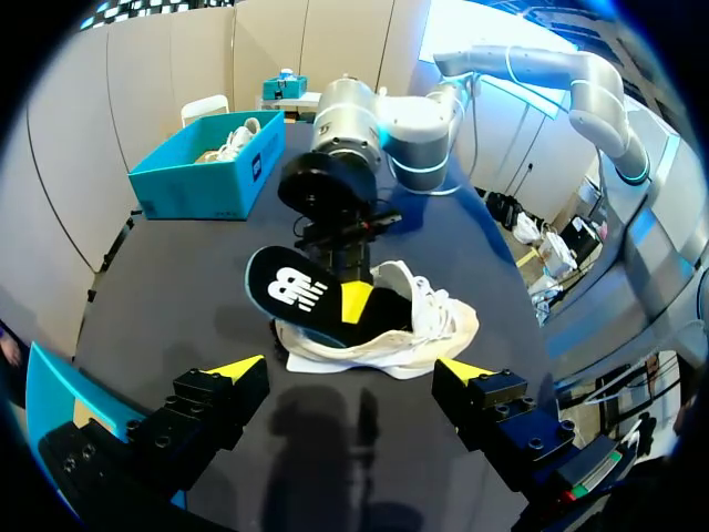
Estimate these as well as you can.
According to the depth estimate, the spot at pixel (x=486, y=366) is 322 mm from the camera.
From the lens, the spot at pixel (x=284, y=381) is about 277 mm away.
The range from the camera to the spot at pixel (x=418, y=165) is 320 mm.
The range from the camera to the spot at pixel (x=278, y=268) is 175 mm.
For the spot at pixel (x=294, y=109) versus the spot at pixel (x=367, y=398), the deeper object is the spot at pixel (x=294, y=109).
